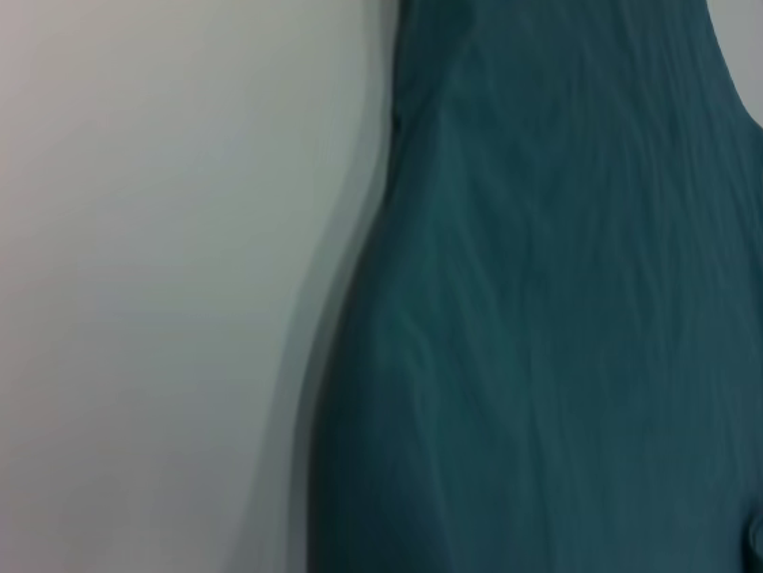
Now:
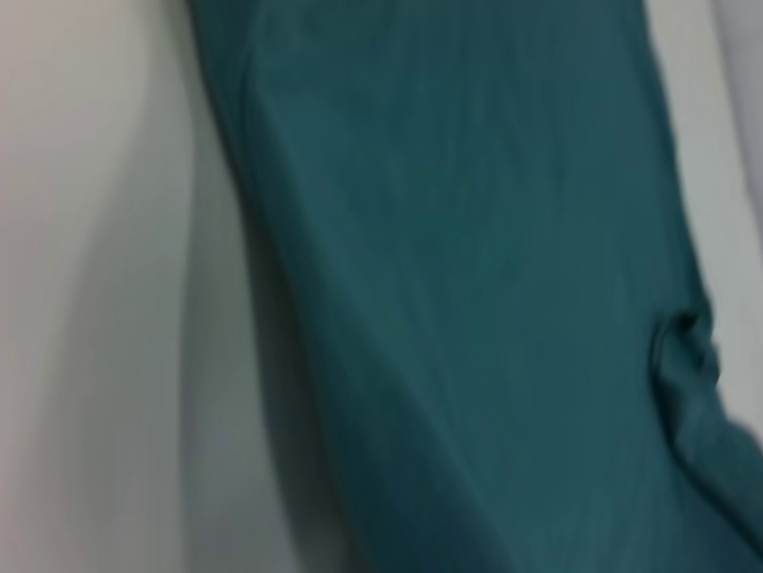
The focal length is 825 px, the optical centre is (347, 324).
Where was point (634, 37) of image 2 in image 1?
[757, 343]
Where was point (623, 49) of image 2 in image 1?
[747, 356]
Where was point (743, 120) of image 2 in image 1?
out of view
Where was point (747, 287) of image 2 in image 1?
out of view
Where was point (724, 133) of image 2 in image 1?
out of view
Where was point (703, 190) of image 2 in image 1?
out of view
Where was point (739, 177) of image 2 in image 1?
out of view
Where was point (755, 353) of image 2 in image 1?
out of view
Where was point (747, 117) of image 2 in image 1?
out of view
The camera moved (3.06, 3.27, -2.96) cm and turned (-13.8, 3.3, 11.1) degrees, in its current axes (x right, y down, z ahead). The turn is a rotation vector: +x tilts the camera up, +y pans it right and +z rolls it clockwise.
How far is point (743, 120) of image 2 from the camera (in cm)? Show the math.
Same point in image 1: out of view, so can't triangulate
Estimated depth ≈ 95.9 cm
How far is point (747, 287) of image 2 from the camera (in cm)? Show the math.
Same point in image 1: out of view, so can't triangulate
Estimated depth ≈ 80.8 cm
